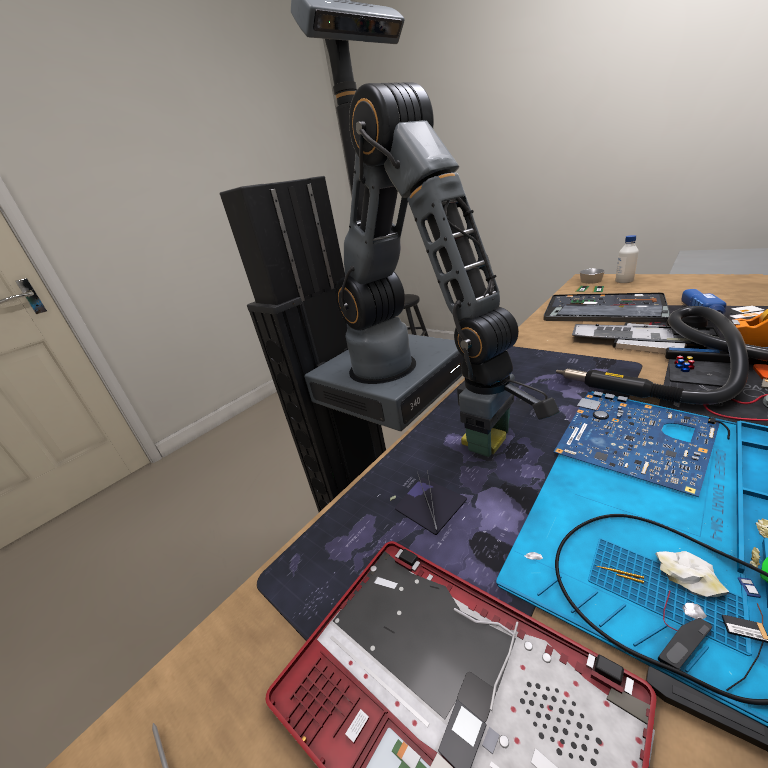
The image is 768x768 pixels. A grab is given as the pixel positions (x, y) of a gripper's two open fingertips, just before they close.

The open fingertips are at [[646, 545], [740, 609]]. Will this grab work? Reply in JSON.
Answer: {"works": true}

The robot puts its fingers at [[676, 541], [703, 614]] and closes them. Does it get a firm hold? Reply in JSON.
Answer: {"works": false, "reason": "slips"}

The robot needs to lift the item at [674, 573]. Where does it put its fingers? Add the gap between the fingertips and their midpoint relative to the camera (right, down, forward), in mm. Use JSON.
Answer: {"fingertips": [[643, 552], [742, 600]], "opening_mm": 85, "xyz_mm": [328, 205, 392]}

